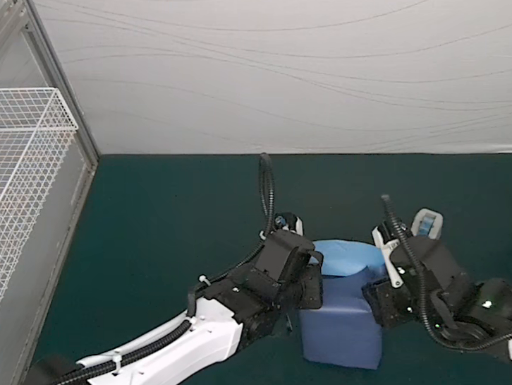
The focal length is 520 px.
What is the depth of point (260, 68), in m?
1.100
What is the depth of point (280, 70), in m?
1.099
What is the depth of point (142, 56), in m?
1.060
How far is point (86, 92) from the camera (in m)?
1.138
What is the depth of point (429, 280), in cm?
59.8
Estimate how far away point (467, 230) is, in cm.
109.8
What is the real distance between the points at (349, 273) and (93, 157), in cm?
73.7
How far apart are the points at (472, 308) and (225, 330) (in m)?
0.283
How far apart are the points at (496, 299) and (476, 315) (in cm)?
2.9
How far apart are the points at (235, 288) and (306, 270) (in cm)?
9.8
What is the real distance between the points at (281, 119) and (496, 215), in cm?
52.9
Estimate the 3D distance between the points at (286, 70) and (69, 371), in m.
0.799
